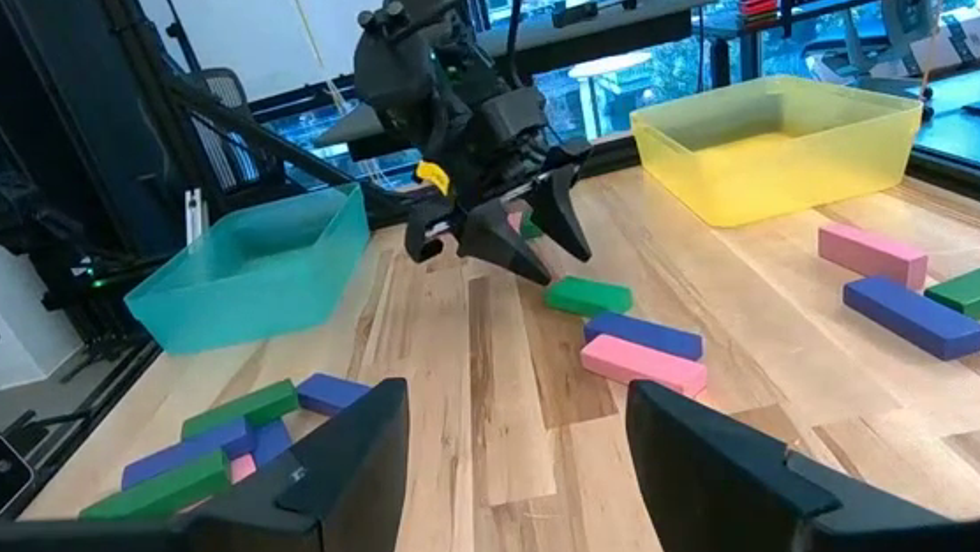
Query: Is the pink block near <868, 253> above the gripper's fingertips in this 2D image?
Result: Yes.
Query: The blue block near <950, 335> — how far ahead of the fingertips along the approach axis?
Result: Around 0.180 meters.
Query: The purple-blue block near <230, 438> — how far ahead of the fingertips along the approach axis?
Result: Around 0.203 meters.
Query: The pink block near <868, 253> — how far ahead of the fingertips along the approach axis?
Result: Around 0.273 meters.
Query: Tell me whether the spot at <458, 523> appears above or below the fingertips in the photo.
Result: Below.
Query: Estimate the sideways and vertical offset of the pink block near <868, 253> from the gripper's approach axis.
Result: Right by 0.248 meters / down by 0.046 meters.
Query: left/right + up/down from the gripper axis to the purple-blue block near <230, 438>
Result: Left by 0.165 meters / down by 0.145 meters.
